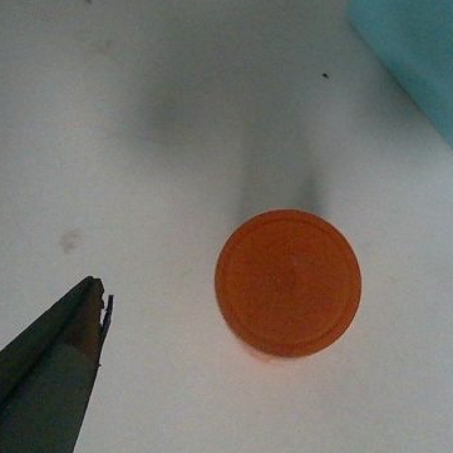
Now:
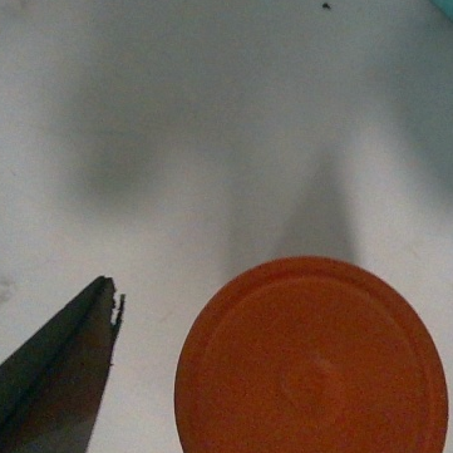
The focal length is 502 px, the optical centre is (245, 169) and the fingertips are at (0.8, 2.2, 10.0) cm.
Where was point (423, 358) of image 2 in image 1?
[350, 269]
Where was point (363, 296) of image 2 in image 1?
[324, 235]
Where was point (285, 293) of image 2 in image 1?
[282, 227]
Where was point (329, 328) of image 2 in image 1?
[303, 247]
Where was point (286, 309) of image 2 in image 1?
[282, 235]
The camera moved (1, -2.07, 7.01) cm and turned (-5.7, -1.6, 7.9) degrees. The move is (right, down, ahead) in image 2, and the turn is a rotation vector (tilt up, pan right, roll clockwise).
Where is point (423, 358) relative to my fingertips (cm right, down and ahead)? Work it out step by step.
In image 1: (350, 269)
Lens distortion: small
With the camera's turn undone = (350, 269) rotated by (5.7, 1.6, -7.9) degrees = (372, 202)
Parallax in y = 202 - 358 = -156 px
Pixels from centre = 202 - 169 = 33 px
Depth = (focal length · move down - pixels from centre · move ahead) / parallax = (502 · (-2.07) - 33 · 7.01) / (-156) = (-1039.14 - 231.33) / (-156) = -1270.47 / (-156) = 8.1 cm
Right of the camera = (x - centre x) · depth / focal length = (423 - 245) · 8.1 / 502 = 2.9 cm
Down from the camera = (y - centre y) · depth / focal length = (358 - 169) · 8.1 / 502 = 3.0 cm
From the fingertips = (right, down, depth) - fingertips = (2.9, 3.0, 8.1) - (0.8, 2.2, 10.0) = (2.1, 0.8, -1.9) cm
Would the fingertips close on that exact spot? maybe
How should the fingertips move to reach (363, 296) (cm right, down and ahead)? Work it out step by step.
In image 1: (324, 235)
Lens distortion: small
With the camera's turn undone = (324, 235) rotated by (5.7, 1.6, -7.9) degrees = (343, 173)
Parallax in y = 173 - 296 = -123 px
Pixels from centre = 173 - 169 = 4 px
Depth = (focal length · move down - pixels from centre · move ahead) / parallax = (502 · (-2.07) - 4 · 7.01) / (-123) = (-1039.14 - 28.04) / (-123) = -1067.18 / (-123) = 8.7 cm
Right of the camera = (x - centre x) · depth / focal length = (363 - 245) · 8.7 / 502 = 2.0 cm
Down from the camera = (y - centre y) · depth / focal length = (296 - 169) · 8.7 / 502 = 2.2 cm
From the fingertips = (right, down, depth) - fingertips = (2.0, 2.2, 8.7) - (0.8, 2.2, 10.0) = (1.2, 0.0, -1.3) cm
Would the fingertips close on that exact spot? yes
